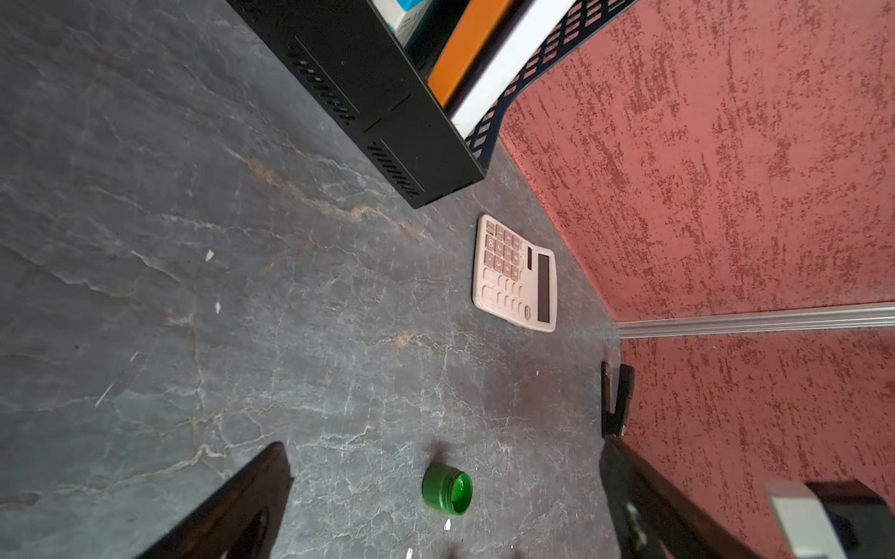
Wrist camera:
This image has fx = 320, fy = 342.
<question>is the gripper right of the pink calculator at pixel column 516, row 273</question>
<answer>no</answer>
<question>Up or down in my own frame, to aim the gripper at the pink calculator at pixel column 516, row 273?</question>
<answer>down</answer>
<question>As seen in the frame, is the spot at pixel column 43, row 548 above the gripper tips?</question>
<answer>no</answer>
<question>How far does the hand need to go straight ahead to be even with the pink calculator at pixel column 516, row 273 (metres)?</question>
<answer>0.315 metres</answer>
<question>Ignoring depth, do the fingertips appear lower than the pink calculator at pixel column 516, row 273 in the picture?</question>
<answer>yes</answer>
